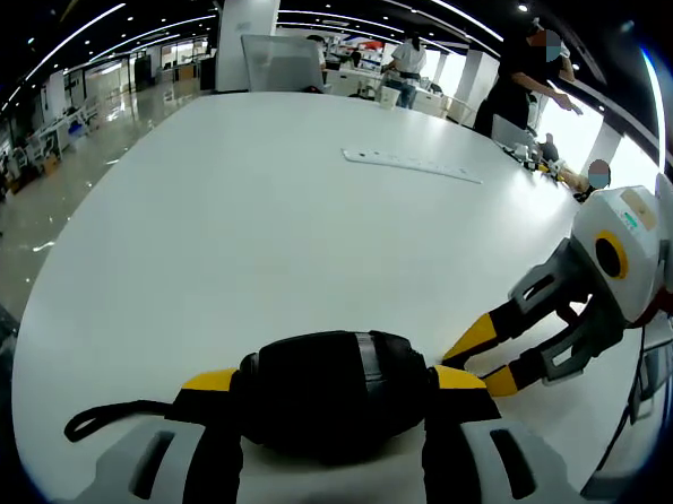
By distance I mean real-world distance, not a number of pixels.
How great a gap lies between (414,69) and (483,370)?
117.57 inches

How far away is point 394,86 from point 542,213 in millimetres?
2526

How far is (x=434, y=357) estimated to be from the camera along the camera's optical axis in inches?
6.61

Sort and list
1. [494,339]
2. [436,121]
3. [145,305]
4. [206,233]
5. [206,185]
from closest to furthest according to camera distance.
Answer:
[494,339], [145,305], [206,233], [206,185], [436,121]

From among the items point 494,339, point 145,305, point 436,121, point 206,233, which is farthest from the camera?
point 436,121

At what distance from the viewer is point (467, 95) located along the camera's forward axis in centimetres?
409.7

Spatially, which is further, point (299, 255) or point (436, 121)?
point (436, 121)

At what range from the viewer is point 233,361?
14.3 centimetres

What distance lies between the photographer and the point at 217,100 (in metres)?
0.66

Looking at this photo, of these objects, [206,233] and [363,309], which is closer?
[363,309]

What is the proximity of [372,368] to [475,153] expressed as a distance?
794mm

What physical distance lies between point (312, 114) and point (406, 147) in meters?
0.26

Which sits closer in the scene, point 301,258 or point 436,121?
point 301,258

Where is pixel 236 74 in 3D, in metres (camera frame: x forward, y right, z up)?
(3.073, -1.760, 3.165)

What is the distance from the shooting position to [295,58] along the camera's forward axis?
2.653 ft

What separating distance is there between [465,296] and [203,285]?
249 millimetres

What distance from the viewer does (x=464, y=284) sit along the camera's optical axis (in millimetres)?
227

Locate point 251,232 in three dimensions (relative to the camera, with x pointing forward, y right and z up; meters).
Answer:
(0.230, -0.086, 0.020)

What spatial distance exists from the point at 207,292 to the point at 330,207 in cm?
16.5

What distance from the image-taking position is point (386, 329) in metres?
0.18

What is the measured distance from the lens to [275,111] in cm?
54.8

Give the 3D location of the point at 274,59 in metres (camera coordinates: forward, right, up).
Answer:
(0.762, -0.273, 0.844)

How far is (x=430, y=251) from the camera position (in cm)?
25.2
